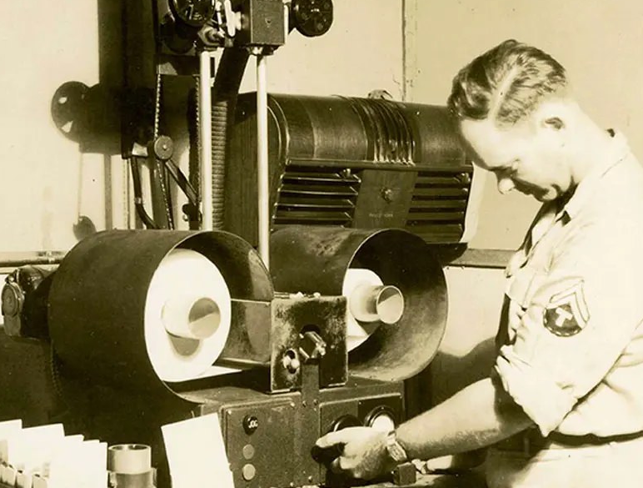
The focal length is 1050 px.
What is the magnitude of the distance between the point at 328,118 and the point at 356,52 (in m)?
0.75

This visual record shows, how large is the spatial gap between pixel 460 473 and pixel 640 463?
564 mm

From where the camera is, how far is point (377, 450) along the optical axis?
2.29 meters

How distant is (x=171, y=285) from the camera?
226 centimetres

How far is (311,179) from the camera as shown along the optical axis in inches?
115

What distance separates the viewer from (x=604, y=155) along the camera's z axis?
7.19 ft

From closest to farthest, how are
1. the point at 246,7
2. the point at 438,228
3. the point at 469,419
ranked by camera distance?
the point at 469,419
the point at 246,7
the point at 438,228

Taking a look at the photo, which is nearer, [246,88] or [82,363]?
[82,363]

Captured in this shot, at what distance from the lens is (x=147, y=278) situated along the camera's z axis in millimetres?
2122

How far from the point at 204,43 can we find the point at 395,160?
2.47ft

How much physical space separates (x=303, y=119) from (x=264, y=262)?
58cm

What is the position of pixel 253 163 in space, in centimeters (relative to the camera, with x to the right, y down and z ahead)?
(-18, -22, 280)

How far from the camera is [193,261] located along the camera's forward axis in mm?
2306

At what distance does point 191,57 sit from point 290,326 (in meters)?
1.03

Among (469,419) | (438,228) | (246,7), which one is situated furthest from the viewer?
(438,228)

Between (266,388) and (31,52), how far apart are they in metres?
1.23

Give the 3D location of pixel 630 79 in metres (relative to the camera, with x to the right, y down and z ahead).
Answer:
(0.87, -0.46, 3.02)

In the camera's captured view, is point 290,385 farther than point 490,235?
No

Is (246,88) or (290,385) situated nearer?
(290,385)

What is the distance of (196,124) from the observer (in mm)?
2823

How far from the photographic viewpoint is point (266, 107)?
281 cm

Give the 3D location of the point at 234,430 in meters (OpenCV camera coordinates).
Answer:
(-0.18, 0.39, 2.20)

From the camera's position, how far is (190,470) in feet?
7.02
